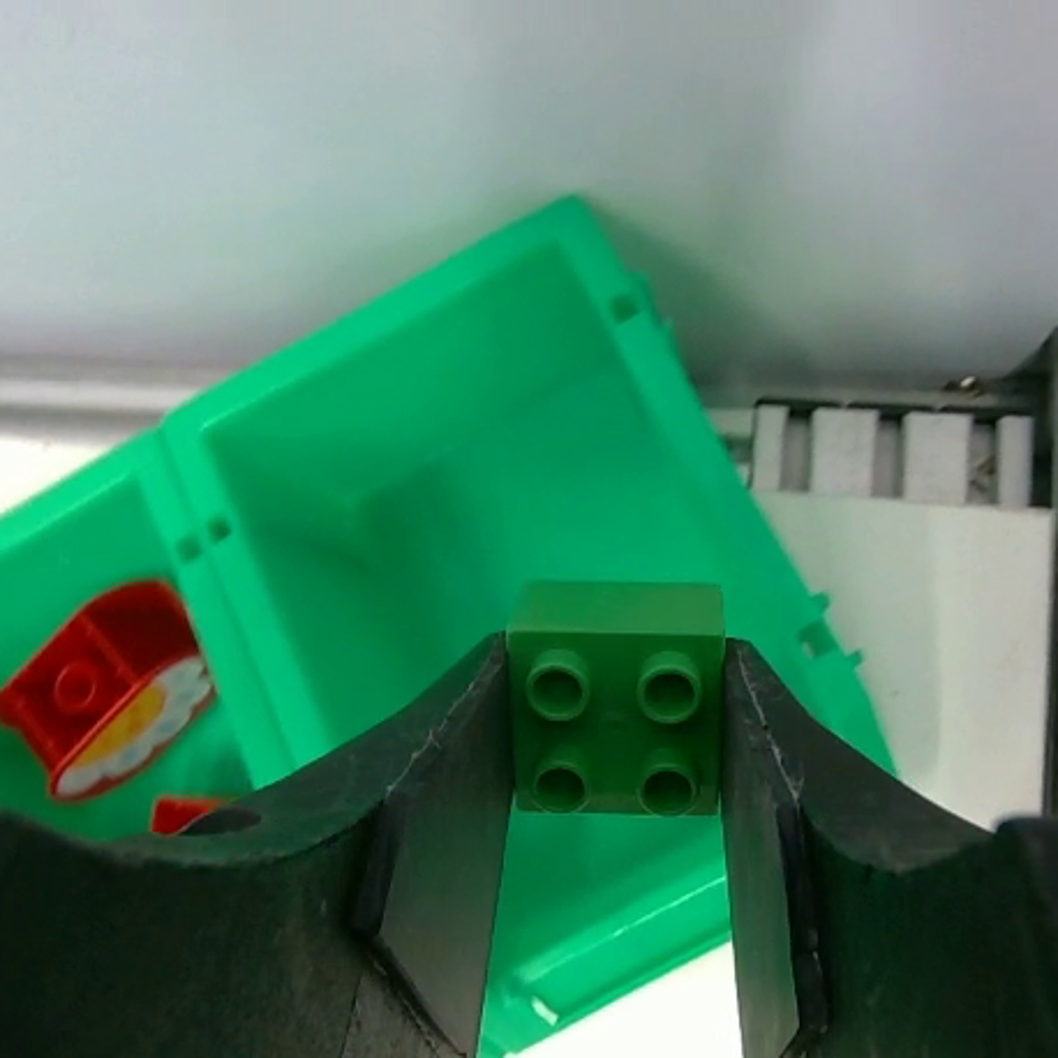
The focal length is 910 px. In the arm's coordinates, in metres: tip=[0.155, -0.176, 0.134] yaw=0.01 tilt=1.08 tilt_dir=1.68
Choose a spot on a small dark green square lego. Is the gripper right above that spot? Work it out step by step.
Small dark green square lego: at (615, 664)
Going straight down, the gripper lands at: (619, 662)
Gap right in the picture ≈ 0.003 m
Gap up in the picture ≈ -0.002 m
Picture right, in the arm's axes = (cos(yaw), sin(yaw)) = (cos(0.01), sin(0.01)) = (1.000, 0.010)
Picture up, in the arm's axes = (-sin(yaw), cos(yaw)) = (-0.010, 1.000)
Move = gap right * picture right + gap up * picture up = 0.003 * (1.000, 0.010) + (-0.002) * (-0.010, 1.000) = (0.003, -0.002) m
New position = tip + move = (0.155, -0.176) + (0.003, -0.002) = (0.158, -0.178) m
Distance to move = sqrt(0.003^2 + (-0.002)^2) = 0.004 m
Lined up (within 0.02 m)? 0.004 < 0.02, so yes
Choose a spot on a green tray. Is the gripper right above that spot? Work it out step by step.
Green tray: at (497, 428)
Going straight down, the gripper lands at: (619, 662)
Gap right in the picture ≈ -0.069 m
Gap up in the picture ≈ 0.084 m
Picture right, in the arm's axes = (cos(yaw), sin(yaw)) = (cos(0.01), sin(0.01)) = (1.000, 0.010)
Picture up, in the arm's axes = (-sin(yaw), cos(yaw)) = (-0.010, 1.000)
Move = gap right * picture right + gap up * picture up = -0.069 * (1.000, 0.010) + 0.084 * (-0.010, 1.000) = (-0.070, 0.083) m
New position = tip + move = (0.155, -0.176) + (-0.070, 0.083) = (0.085, -0.093) m
Distance to move = sqrt((-0.070)^2 + 0.083^2) = 0.109 m
Lined up (within 0.02 m)? 0.109 >= 0.02, so no
